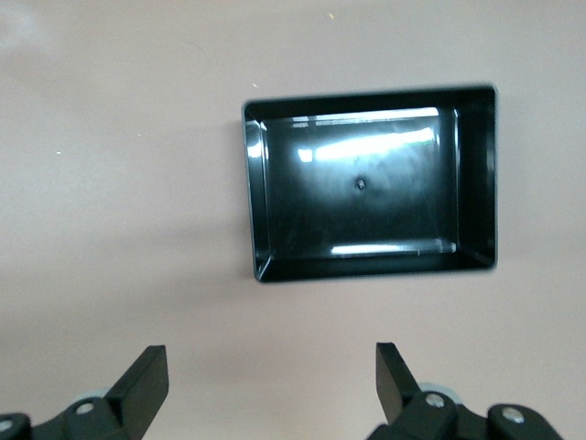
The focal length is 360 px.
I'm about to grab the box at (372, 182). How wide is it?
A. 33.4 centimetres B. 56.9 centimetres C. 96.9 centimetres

A

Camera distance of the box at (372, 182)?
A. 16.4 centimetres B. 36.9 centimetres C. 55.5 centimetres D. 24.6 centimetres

C

